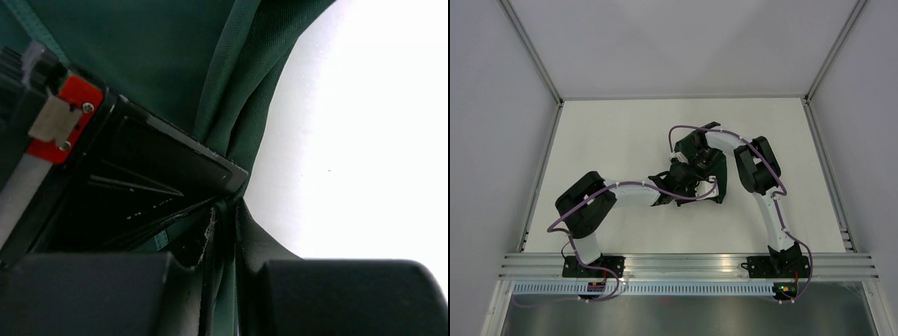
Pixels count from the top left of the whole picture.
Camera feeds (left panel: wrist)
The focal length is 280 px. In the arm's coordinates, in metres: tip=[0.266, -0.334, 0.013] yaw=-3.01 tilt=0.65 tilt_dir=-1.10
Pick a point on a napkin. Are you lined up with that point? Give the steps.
Napkin: at (175, 56)
Going straight down, the gripper lands at: (226, 201)
Gap right in the picture: about -0.024 m
Gap up in the picture: about 0.075 m
Picture right, in the arm's axes = (cos(yaw), sin(yaw)) = (cos(-3.01), sin(-3.01)) = (-0.991, -0.131)
Picture up, in the arm's axes = (-sin(yaw), cos(yaw)) = (0.131, -0.991)
Move = gap right * picture right + gap up * picture up = -0.024 * (-0.991, -0.131) + 0.075 * (0.131, -0.991) = (0.034, -0.071) m
Target = tip + move = (0.266, -0.334) + (0.034, -0.071) = (0.300, -0.405) m
Length of the move = sqrt(0.034^2 + (-0.071)^2) = 0.079 m
Lined up (within 0.02 m)? 0.079 >= 0.02, so no
